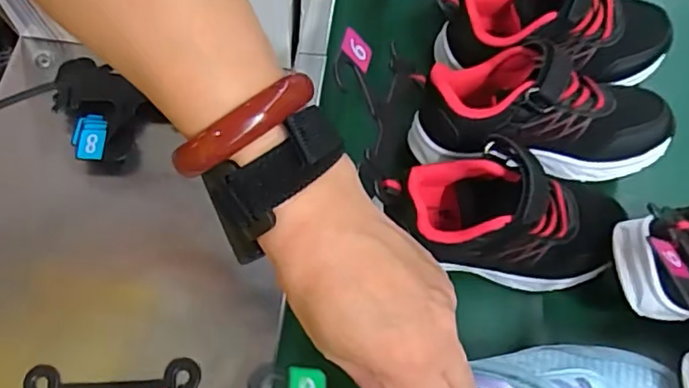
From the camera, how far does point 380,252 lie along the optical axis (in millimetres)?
252

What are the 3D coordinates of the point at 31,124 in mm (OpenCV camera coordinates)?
(-232, -52, 398)

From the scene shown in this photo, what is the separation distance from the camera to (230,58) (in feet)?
0.744

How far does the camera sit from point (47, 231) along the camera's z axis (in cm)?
42.9

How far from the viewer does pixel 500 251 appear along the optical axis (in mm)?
354

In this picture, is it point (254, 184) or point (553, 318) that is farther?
point (553, 318)

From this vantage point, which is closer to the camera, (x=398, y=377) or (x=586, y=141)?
(x=398, y=377)

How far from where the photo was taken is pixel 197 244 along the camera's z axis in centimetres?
47.0

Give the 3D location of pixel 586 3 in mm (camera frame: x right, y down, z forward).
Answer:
(154, -123, 414)

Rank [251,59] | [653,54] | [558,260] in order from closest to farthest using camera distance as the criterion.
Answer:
[251,59] → [558,260] → [653,54]

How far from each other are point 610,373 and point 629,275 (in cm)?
5.6

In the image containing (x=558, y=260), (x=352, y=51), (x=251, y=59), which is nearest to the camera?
(x=251, y=59)

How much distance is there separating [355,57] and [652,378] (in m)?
0.235

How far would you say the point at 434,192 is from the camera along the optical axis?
1.266 feet

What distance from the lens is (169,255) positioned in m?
0.465

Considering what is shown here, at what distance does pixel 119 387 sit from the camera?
0.317 m

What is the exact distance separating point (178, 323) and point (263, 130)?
11.75 inches

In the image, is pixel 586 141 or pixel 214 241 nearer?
pixel 586 141

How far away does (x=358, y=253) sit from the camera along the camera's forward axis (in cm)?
24.8

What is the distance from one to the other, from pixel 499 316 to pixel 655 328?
8.7cm

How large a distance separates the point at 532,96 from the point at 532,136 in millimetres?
29

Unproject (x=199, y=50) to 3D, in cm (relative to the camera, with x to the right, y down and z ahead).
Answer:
(-5.7, -5.5, 21.8)

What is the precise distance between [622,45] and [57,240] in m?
0.439
